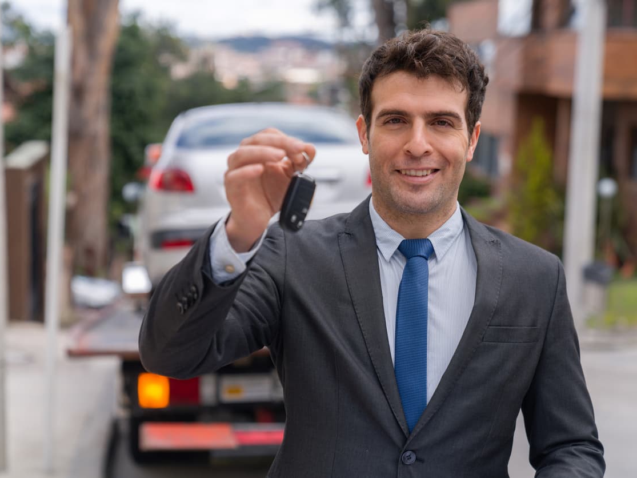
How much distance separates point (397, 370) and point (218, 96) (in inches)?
1931

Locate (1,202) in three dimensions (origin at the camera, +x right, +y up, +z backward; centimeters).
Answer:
(-179, 21, -557)

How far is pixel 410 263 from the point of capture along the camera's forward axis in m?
2.10

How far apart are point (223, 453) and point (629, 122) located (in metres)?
18.3

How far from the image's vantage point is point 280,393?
5213 mm

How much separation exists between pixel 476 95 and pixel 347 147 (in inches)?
153

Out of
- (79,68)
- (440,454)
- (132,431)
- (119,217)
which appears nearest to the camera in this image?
(440,454)

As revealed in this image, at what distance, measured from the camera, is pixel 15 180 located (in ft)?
40.6

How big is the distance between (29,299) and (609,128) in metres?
14.4

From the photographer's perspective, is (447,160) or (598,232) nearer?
(447,160)

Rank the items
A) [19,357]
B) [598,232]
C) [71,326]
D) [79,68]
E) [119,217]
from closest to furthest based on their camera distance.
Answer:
1. [19,357]
2. [71,326]
3. [79,68]
4. [598,232]
5. [119,217]

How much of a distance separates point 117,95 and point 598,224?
1700 cm

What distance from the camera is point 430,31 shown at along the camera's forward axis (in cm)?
208

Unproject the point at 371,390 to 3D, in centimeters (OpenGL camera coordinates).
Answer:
(10, -30, -197)

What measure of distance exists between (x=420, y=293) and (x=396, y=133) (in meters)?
0.34

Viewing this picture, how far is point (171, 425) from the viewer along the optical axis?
522 cm

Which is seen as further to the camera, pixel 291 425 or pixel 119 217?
pixel 119 217

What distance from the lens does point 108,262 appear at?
96.5 ft

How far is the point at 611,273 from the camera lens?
1355 centimetres

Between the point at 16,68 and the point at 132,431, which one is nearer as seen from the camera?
the point at 132,431

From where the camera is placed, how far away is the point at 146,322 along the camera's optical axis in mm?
1908

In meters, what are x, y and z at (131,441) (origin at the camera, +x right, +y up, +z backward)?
(-1.02, -1.10, -5.37)

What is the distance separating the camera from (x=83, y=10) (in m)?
17.1
